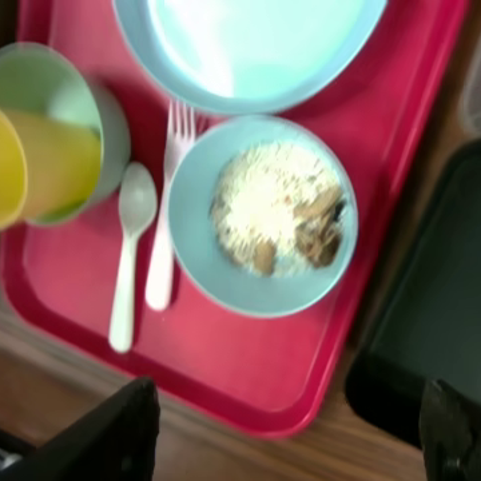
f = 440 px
### A sideways reach starts at the yellow cup seen at column 50, row 151 and ends at the thin white utensil seen at column 136, row 202. Which image direction is that, left or right?
a. right
b. left
a

### Starting at the thin white utensil seen at column 136, row 202 in the picture, which direction, left or right, leads horizontally to the yellow cup seen at column 50, row 151?
a. right
b. left
b

